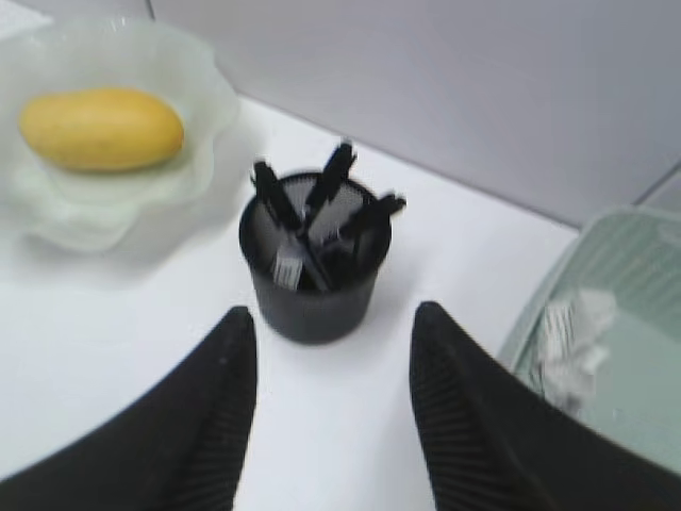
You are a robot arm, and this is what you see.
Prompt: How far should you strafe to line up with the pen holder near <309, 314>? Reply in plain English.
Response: Around 0.5in left.

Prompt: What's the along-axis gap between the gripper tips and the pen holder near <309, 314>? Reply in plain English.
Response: 6.1in more.

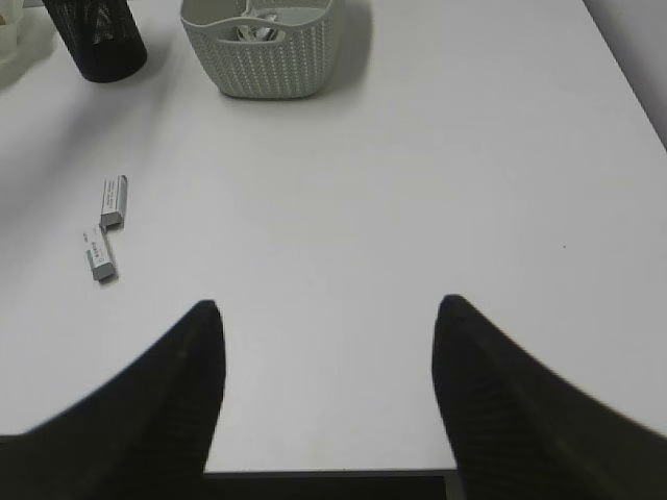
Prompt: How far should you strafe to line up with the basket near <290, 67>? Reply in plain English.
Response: Around 1.2in left.

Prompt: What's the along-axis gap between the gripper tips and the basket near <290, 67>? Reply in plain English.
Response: 16.2in more.

